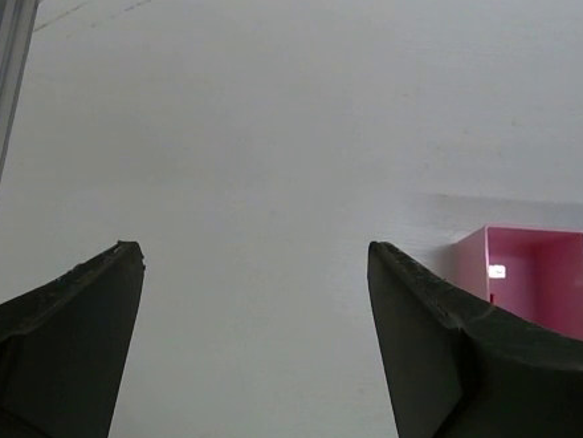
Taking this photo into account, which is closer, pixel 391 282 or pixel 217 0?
pixel 391 282

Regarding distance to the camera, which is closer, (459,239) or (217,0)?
(459,239)

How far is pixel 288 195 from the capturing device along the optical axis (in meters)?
0.459

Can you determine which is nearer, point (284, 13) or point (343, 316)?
point (343, 316)

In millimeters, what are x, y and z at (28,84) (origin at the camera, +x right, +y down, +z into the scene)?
(-252, -129, 479)

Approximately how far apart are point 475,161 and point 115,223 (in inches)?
12.76

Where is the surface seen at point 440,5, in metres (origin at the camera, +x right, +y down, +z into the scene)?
(0.146, -0.209, 0.503)

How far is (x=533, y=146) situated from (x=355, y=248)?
188 mm

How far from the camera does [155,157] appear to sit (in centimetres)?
46.5

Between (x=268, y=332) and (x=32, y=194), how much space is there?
0.801ft

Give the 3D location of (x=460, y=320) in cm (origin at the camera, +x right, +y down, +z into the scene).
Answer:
(2.8, 1.7, 8.8)

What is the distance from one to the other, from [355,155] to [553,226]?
18.1 centimetres

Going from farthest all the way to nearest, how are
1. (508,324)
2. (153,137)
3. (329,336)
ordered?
(153,137) > (329,336) > (508,324)

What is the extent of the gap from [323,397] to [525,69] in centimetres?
35.0

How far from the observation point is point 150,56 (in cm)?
48.8

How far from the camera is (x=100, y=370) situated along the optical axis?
0.114m

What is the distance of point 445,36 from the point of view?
0.496 meters

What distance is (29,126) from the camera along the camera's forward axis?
18.50 inches

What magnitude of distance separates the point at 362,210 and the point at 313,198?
44 mm

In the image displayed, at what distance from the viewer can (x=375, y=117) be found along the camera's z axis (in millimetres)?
476

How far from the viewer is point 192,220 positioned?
1.484 feet

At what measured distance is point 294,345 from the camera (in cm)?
43.0

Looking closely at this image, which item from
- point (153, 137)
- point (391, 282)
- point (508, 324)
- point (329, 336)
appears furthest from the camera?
point (153, 137)
